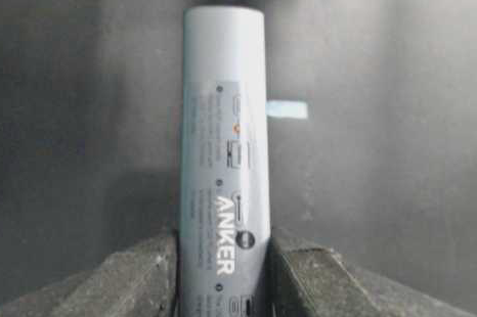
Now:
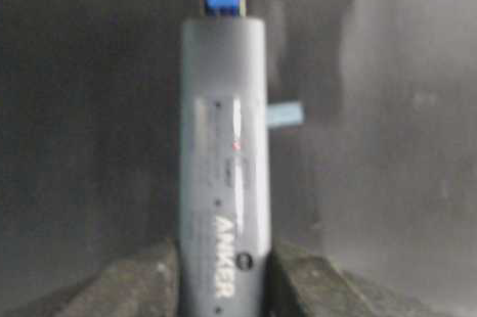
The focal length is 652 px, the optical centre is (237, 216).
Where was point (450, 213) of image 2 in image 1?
[425, 215]
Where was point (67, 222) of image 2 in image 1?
[81, 164]
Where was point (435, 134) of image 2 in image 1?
[419, 146]
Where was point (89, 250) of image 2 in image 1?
[97, 192]
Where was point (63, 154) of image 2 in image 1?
[90, 104]
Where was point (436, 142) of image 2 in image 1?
[420, 153]
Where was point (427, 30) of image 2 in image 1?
[422, 60]
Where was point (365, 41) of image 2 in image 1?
[370, 60]
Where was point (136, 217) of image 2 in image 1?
[147, 170]
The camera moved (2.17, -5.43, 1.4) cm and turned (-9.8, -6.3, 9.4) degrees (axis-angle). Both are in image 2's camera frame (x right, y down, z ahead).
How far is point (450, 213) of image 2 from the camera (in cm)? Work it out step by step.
Match in image 1: (425, 215)
Lens distortion: small
Without the rotation = (425, 215) rotated by (9.8, 6.3, -9.4) degrees = (498, 62)
Parallax in y = 62 - 213 = -151 px
Pixels from centre = 62 - 216 = -154 px
Depth = (focal length * move down - pixels from centre * move ahead) / parallax = (652 * (-5.43) - (-154) * 1.4) / (-151) = (-3540.36 - (-215.6)) / (-151) = -3324.76 / (-151) = 22.0 cm
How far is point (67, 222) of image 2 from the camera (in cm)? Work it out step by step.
Match in image 1: (81, 164)
Lens distortion: small
Without the rotation = (81, 164) rotated by (9.8, 6.3, -9.4) degrees = (136, 73)
Parallax in y = 73 - 222 = -149 px
Pixels from centre = 73 - 216 = -143 px
Depth = (focal length * move down - pixels from centre * move ahead) / parallax = (652 * (-5.43) - (-143) * 1.4) / (-149) = (-3540.36 - (-200.2)) / (-149) = -3340.16 / (-149) = 22.4 cm
